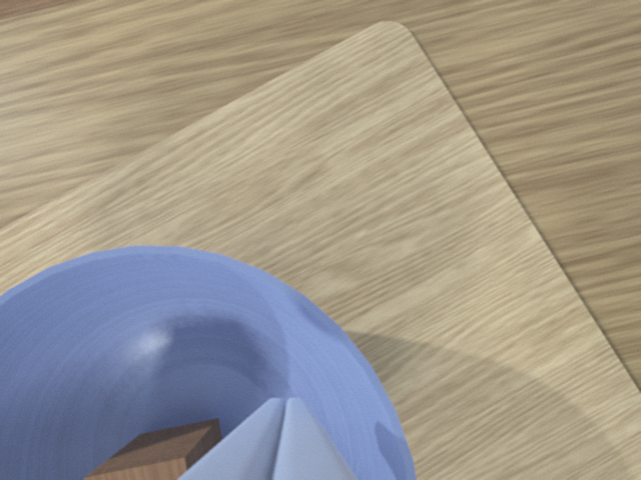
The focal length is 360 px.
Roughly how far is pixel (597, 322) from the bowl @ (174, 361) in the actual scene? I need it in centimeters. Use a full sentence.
The vector from pixel (597, 322) to the bowl @ (174, 361) has a length of 22.1 cm.
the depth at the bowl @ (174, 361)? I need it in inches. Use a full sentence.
The bowl @ (174, 361) sits 7.5 in from the camera.
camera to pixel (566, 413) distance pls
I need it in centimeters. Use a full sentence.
The estimated depth of pixel (566, 413) from the camera is 18.4 cm.
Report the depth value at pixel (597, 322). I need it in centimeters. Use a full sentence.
Relative to the camera, pixel (597, 322) sits at a depth of 19.0 cm.
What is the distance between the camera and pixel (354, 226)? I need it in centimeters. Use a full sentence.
The distance between the lens and pixel (354, 226) is 19.8 cm.
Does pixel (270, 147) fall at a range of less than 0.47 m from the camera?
yes
